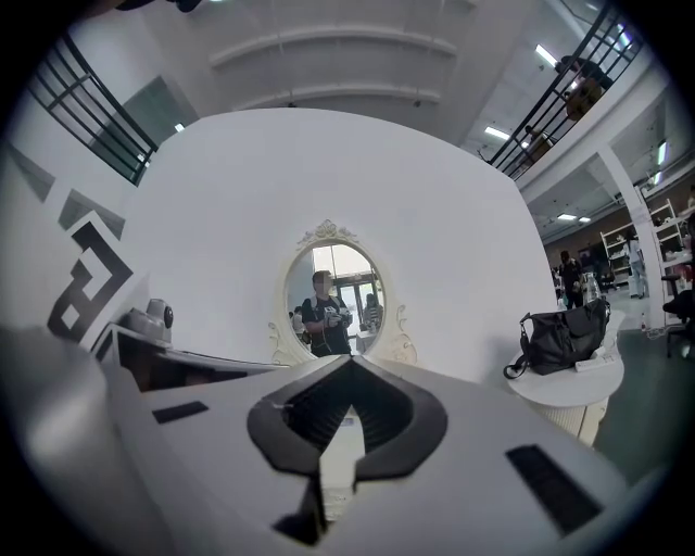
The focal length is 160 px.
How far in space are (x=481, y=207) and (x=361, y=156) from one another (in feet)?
2.759

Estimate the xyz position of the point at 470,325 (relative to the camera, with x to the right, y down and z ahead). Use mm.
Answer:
(603, 241, 701)

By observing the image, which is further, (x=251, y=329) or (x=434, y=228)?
(x=434, y=228)

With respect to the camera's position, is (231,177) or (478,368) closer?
(478,368)

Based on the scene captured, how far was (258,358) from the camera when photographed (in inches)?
24.58

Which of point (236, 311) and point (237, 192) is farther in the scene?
point (237, 192)

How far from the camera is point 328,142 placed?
0.889 meters

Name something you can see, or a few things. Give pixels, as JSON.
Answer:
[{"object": "oval mirror", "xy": [331, 293]}]

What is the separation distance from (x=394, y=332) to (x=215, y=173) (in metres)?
1.423

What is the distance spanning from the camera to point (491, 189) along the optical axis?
91.0 cm

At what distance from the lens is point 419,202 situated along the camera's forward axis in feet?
2.693

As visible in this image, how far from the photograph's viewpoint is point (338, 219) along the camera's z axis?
0.766m

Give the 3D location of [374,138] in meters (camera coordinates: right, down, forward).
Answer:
(0.161, -0.963, 0.930)

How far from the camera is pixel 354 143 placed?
2.954 ft

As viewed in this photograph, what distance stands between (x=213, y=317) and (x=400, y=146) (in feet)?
4.962

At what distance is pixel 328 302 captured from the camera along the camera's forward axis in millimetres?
723

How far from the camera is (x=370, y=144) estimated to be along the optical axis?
908 mm

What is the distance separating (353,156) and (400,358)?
3.698 ft
